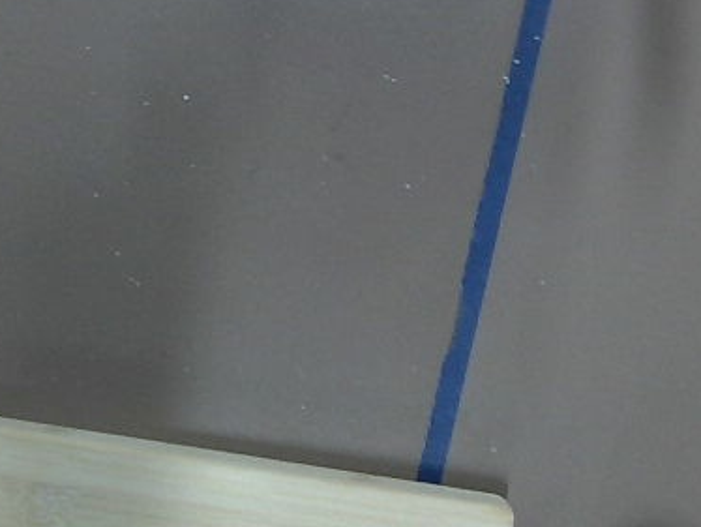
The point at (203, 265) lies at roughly 33 centimetres from the camera.
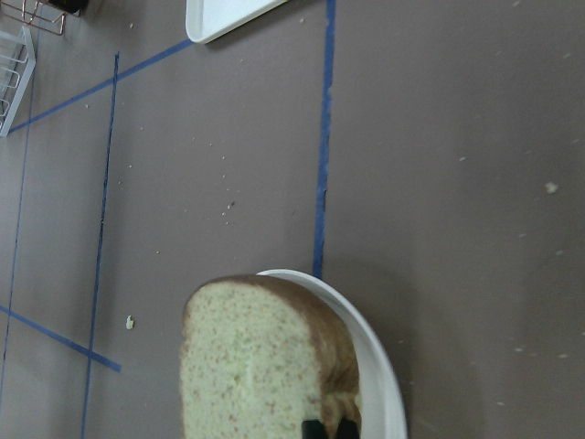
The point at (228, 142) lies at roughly 43 centimetres from the camera.
